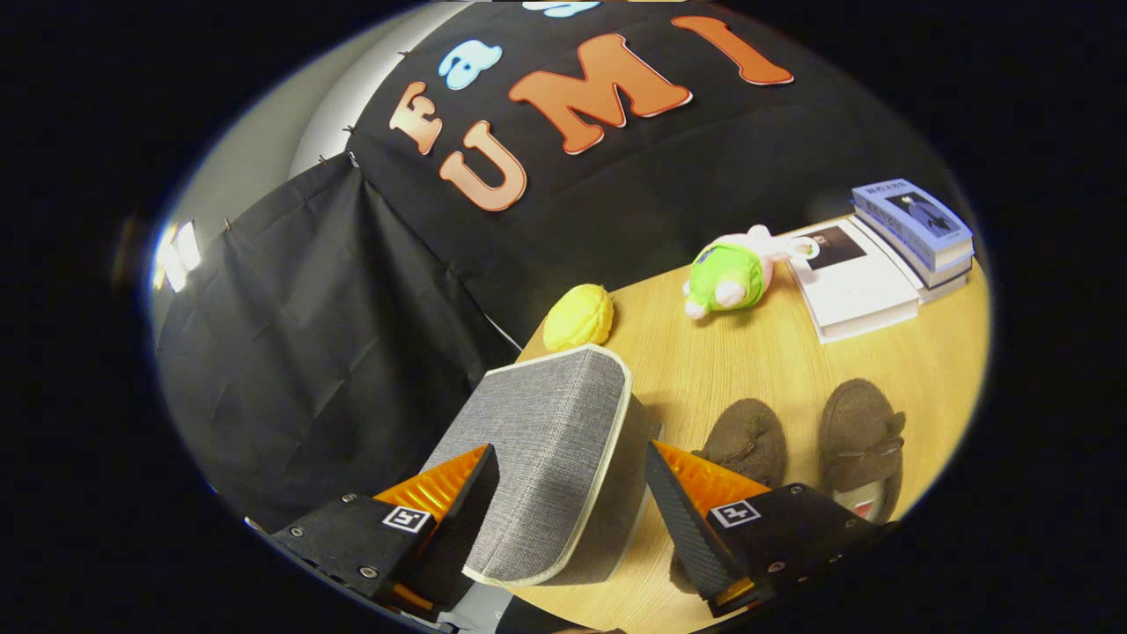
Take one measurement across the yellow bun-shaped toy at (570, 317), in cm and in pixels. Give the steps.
Actual size ≈ 15.3 cm
Opposite edges: (543, 322), (614, 310)
Size in pixels = √((614 - 543)² + (322 - 310)²) = 72 px
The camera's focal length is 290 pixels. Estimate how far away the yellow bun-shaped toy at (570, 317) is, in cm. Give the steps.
Distance from the camera = focal length × actual size / size in pixels = 290 × 15.3 / 72 = 61.6 cm
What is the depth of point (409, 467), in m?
0.80
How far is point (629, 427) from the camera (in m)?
0.27
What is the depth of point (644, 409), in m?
0.30
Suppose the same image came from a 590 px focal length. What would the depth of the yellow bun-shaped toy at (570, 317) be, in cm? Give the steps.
Distance from the camera = focal length × actual size / size in pixels = 590 × 15.3 / 72 = 125.4 cm
